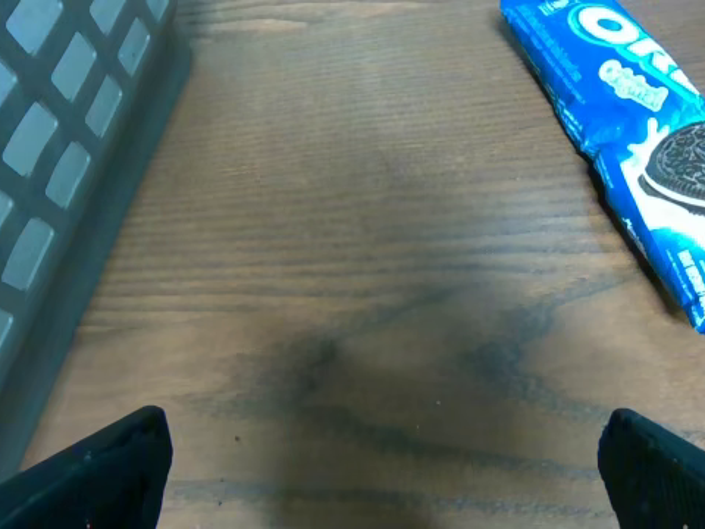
[request] TCP to the Oreo pack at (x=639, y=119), side/vertical/depth components? In cm, please. Roughly is fine. Use signs: + is left and down and forward.
[reply] [-11, -4, 13]
[request] Right or left: which way to slide the gripper toward the large grey plastic basket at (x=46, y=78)?
[reply] left
[request] In the wrist-mounted camera's picture, how far above or below the tool's aim does the large grey plastic basket appear? In cm, please. Roughly is fine. Count down as positive.
[reply] -6
[request] Tell me how much farther the gripper must advance to line up with the large grey plastic basket. In cm, please. Roughly is fine.
[reply] 11
